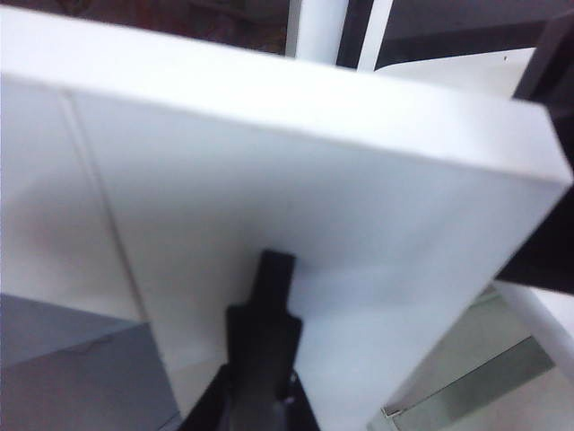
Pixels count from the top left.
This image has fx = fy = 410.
**Question:** Can you tell how far pixel (241,290) is from the camera?
**Answer:** 89 mm

**Question:** Can you tell how far pixel (360,93) is from the camera?
**Answer:** 66 mm

**Question:** Can you tell how far pixel (341,346) is from the camera?
**Answer:** 106 mm

**Question:** Can you tell how far pixel (310,118) is from the camera?
**Answer:** 63 mm

**Question:** Can you tell how far pixel (134,123) is from the camera?
**Answer:** 65 mm

